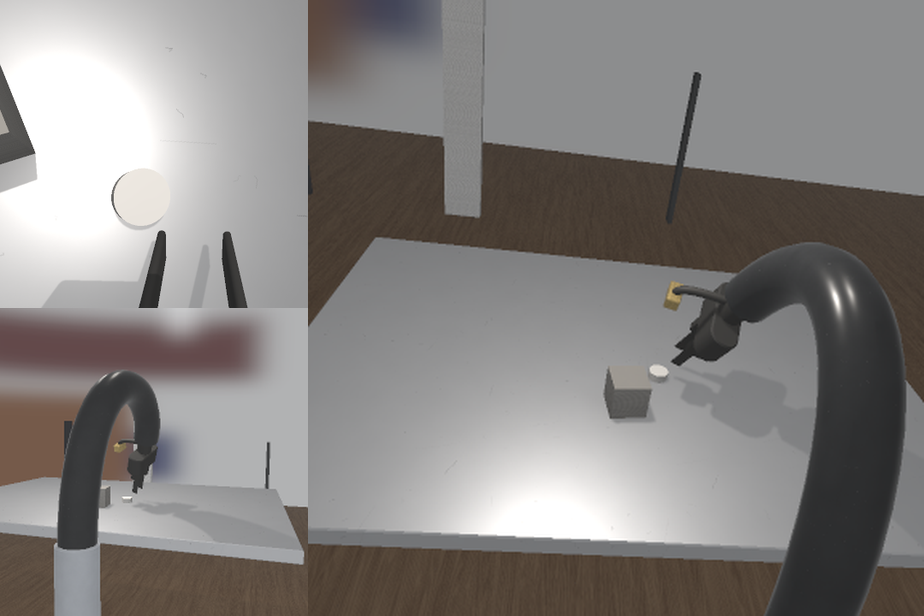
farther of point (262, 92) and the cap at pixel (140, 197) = point (262, 92)
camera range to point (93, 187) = 17 cm
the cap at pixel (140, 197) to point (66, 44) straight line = 11 cm
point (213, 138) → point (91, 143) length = 9 cm
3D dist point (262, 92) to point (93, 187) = 15 cm
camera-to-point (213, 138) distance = 20 cm
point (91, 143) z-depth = 18 cm
